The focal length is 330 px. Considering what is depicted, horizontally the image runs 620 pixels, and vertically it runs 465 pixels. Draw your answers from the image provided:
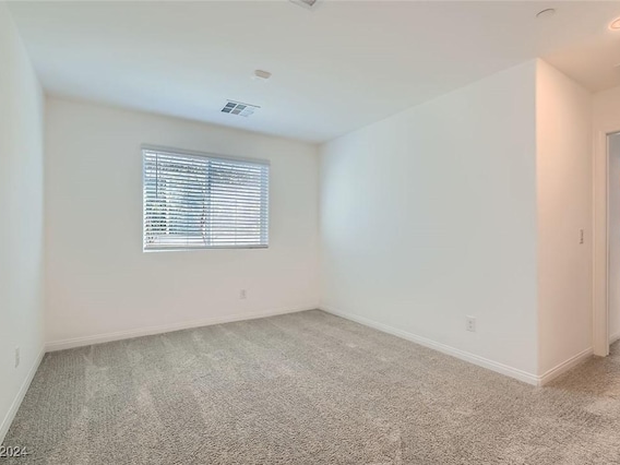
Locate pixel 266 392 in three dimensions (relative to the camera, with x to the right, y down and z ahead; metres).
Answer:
(-0.32, 1.17, 2.40)

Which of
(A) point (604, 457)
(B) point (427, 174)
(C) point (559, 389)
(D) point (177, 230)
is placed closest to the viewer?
(A) point (604, 457)

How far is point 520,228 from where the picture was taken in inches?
101

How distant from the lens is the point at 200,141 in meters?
4.09

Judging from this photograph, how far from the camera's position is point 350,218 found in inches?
172

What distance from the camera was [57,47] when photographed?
94.1 inches

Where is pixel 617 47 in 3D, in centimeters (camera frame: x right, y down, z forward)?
(217, -131, 227)

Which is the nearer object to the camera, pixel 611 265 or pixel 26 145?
pixel 26 145

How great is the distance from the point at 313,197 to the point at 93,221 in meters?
2.83

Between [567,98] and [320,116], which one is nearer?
[567,98]

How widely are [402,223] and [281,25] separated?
2.29m

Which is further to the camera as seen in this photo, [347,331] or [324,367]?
[347,331]

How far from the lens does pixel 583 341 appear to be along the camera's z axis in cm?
295

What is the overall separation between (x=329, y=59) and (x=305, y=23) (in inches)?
18.7

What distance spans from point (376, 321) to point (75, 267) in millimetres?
3335

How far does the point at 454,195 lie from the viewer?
3.06 m

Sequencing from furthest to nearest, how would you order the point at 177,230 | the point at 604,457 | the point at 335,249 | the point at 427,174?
the point at 335,249, the point at 177,230, the point at 427,174, the point at 604,457

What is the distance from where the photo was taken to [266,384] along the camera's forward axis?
2518mm

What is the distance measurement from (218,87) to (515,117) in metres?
2.56

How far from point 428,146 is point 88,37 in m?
2.94

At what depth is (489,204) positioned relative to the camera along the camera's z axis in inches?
109

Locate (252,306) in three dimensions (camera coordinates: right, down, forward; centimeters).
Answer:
(-78, 100, 445)

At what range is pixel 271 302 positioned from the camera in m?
4.61
